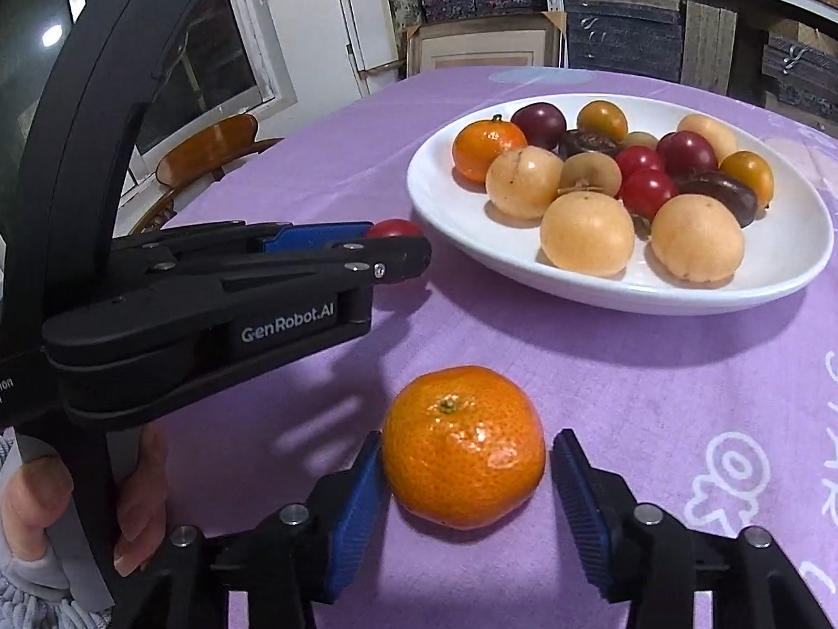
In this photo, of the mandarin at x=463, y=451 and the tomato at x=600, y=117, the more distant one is the tomato.
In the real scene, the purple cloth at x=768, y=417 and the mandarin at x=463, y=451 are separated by 12.2 centimeters, point to point.
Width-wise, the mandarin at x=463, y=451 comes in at 4.6 centimeters.
